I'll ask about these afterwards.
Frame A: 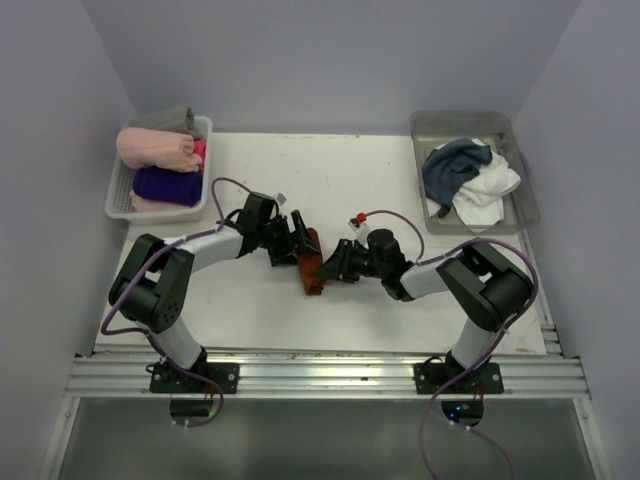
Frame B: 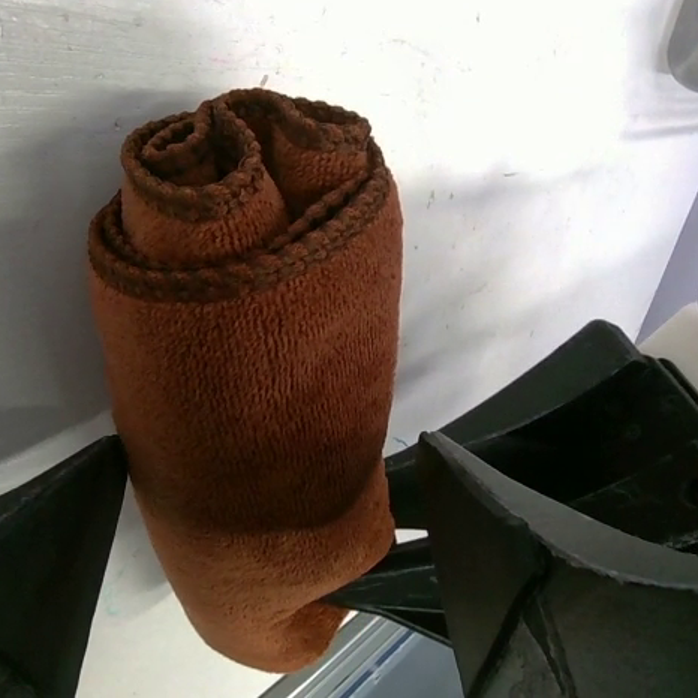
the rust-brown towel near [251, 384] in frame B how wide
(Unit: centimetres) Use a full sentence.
The rust-brown towel near [251, 384] in frame B has a width of 6.3 centimetres.

